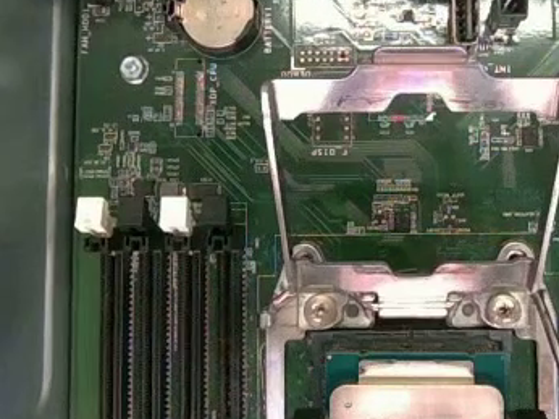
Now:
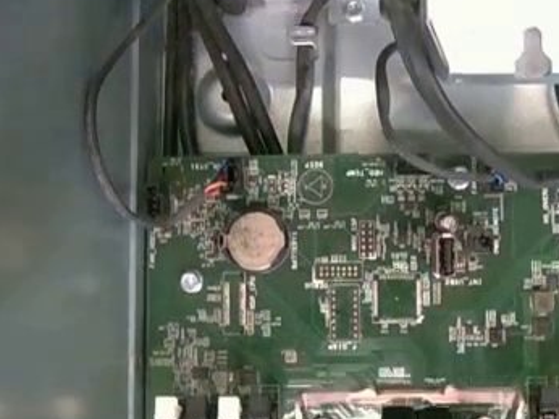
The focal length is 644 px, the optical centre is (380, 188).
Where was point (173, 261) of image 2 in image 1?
[112, 44]
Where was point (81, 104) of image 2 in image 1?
out of view
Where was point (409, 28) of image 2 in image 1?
out of view
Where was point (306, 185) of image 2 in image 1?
out of view
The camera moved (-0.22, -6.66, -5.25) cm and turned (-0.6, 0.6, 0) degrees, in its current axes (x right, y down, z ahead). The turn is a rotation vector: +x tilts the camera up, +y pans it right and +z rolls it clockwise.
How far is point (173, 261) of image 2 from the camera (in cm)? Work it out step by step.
In image 1: (112, 44)
Lens distortion: small
With the camera's turn undone = (112, 44) rotated by (0.6, -0.6, 0) degrees = (103, 36)
Parallax in y = 36 - 261 = -225 px
Pixels from centre = 36 - 188 = -152 px
Depth = (focal length * move down - pixels from centre * move ahead) / parallax = (644 * (-6.66) - (-152) * (-5.25)) / (-225) = (-4289.04 - 798) / (-225) = -5087.04 / (-225) = 22.6 cm
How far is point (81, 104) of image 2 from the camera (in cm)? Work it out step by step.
In image 1: out of view, so can't triangulate
Estimated depth ≈ 18.5 cm
